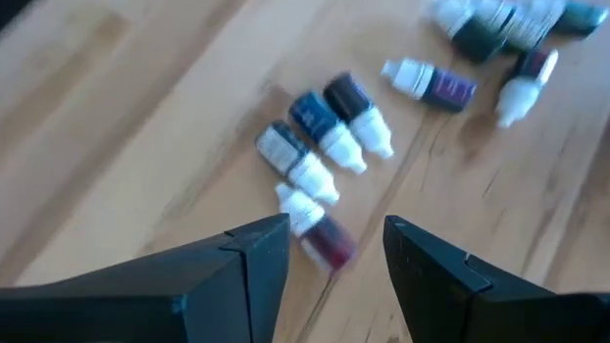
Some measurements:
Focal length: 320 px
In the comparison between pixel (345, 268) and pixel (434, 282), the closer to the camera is pixel (434, 282).
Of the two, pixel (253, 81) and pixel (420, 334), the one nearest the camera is pixel (420, 334).
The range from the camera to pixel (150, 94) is 17.6 centimetres.
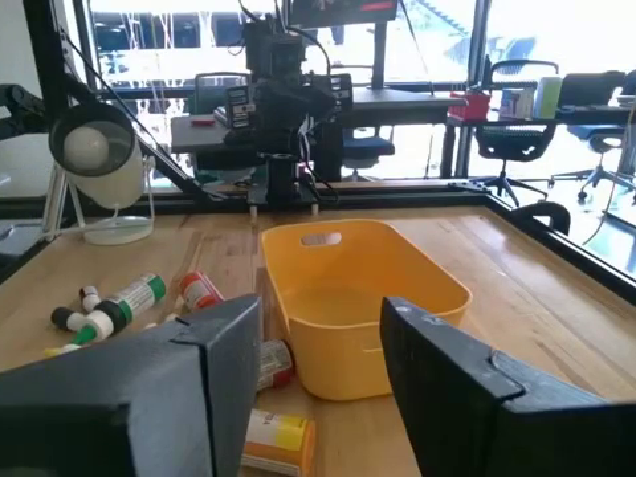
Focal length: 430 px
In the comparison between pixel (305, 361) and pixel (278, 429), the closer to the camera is pixel (278, 429).
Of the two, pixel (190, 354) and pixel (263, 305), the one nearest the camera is pixel (190, 354).
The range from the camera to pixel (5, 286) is 49.3 centimetres.
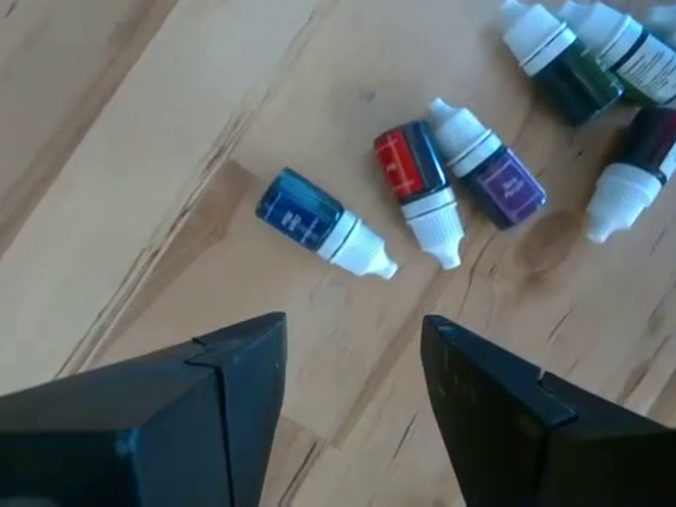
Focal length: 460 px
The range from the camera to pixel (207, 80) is 15.6 centimetres.
